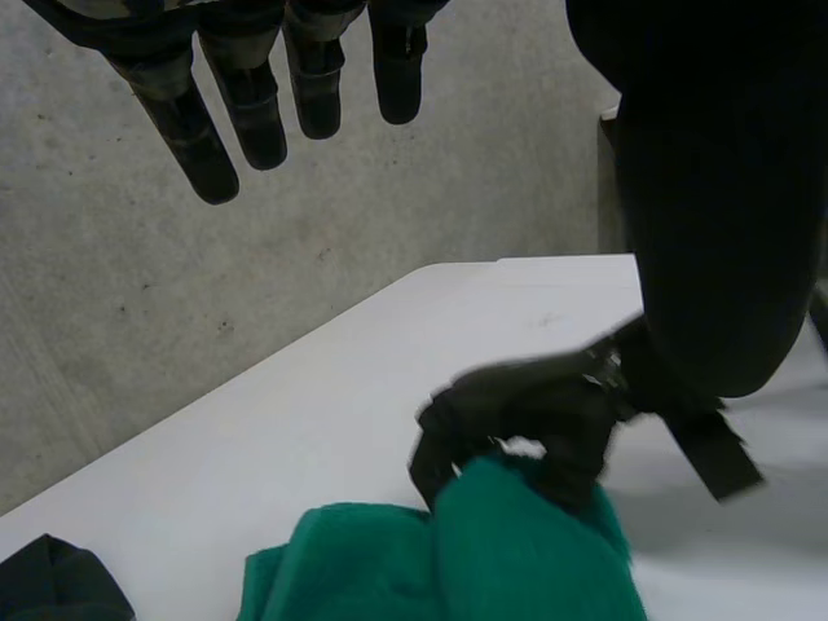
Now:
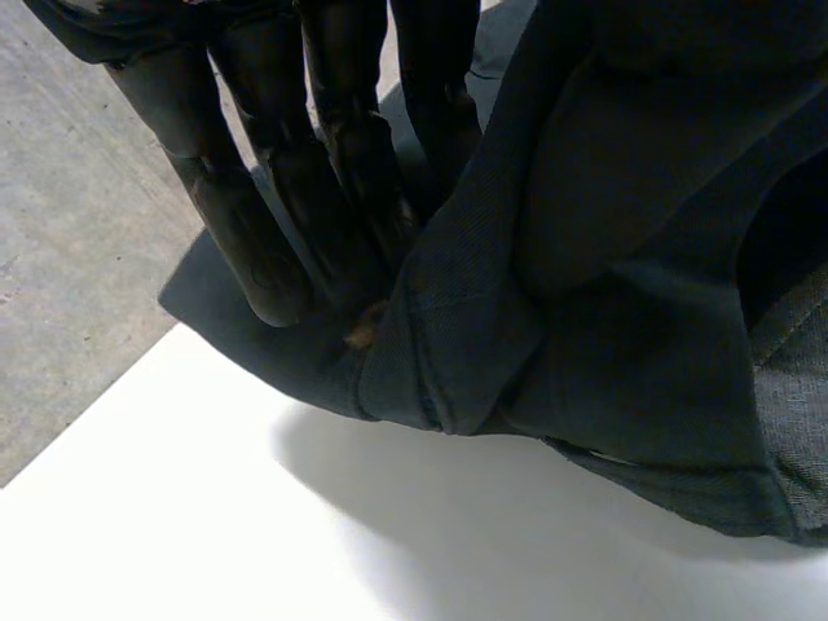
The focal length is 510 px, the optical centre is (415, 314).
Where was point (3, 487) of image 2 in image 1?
out of view
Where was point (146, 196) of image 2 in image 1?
[37, 381]
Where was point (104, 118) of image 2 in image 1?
[24, 309]
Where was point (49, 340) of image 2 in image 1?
out of view
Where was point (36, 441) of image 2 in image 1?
out of view
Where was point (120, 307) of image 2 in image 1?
out of view
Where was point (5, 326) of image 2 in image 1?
out of view
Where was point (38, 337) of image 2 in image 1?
out of view
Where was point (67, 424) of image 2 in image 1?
out of view
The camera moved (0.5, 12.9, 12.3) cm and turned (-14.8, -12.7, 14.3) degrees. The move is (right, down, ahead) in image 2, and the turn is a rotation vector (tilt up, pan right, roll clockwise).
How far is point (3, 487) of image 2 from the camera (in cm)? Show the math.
In image 1: out of view, so can't triangulate
Estimated depth ≈ 46.2 cm
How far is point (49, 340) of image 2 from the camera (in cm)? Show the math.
In image 1: out of view, so can't triangulate
Estimated depth ≈ 48.8 cm
